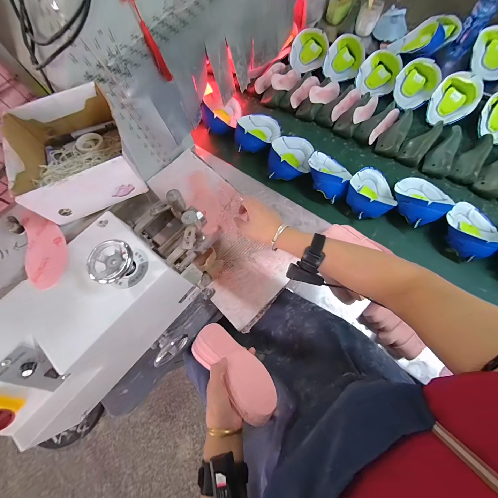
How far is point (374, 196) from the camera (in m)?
0.644
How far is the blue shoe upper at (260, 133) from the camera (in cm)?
79.5
